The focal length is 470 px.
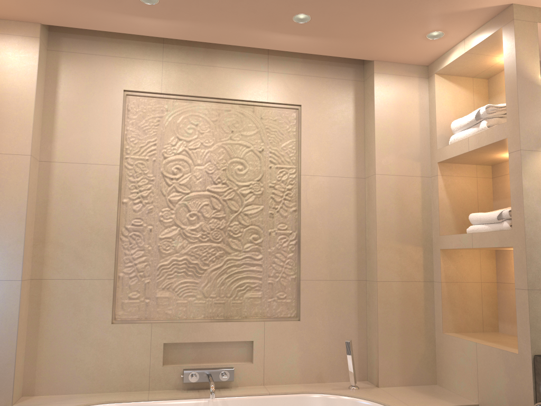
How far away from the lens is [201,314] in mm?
2690

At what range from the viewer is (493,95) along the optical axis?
293cm

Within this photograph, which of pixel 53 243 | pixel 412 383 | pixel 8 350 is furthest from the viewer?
pixel 412 383

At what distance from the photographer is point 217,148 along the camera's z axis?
2.82 meters

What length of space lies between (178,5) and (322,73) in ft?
3.44

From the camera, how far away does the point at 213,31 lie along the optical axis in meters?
2.58

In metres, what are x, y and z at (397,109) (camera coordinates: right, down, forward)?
(0.79, -0.58, 2.91)

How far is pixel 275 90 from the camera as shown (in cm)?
291

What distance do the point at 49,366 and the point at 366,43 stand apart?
97.6 inches

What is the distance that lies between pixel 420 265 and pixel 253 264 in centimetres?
101

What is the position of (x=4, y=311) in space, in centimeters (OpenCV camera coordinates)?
(-132, 53, 232)

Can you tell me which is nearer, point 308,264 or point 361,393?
point 361,393

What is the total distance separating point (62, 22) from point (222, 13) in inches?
34.2

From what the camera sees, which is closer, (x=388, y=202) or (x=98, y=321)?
(x=98, y=321)

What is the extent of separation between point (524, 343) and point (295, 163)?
1.55 meters

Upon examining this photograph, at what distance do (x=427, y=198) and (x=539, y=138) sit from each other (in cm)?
80

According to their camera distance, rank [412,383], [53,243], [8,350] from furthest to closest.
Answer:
1. [412,383]
2. [53,243]
3. [8,350]

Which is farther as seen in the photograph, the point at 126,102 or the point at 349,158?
the point at 349,158

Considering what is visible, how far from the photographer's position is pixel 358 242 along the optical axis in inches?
115

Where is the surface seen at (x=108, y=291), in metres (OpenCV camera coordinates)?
(-0.89, 0.48, 2.57)

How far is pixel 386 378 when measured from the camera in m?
2.70

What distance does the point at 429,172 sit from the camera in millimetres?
2912

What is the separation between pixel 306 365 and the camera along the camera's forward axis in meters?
2.76
